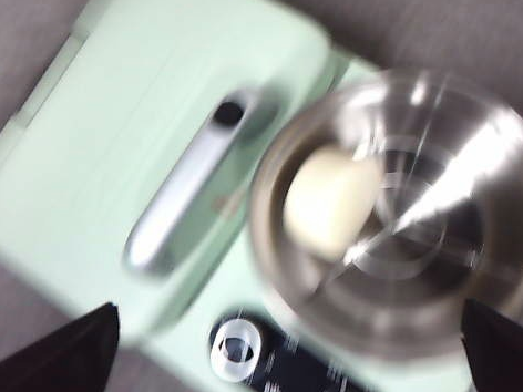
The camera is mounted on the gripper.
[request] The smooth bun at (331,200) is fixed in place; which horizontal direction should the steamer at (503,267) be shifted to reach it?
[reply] Left
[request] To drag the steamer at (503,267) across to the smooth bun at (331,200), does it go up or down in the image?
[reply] Up
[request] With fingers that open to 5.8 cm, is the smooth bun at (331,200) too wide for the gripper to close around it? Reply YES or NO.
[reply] NO
